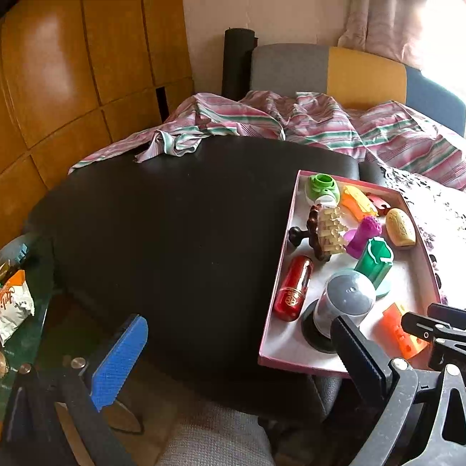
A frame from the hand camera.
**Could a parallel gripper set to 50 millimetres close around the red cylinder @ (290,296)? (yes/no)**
yes

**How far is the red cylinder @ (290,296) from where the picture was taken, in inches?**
7.5 inches

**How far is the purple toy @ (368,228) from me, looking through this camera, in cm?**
22.6 centimetres

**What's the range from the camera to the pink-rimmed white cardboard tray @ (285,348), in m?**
0.182 metres

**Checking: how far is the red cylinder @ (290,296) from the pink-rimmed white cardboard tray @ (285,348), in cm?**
4.8 centimetres

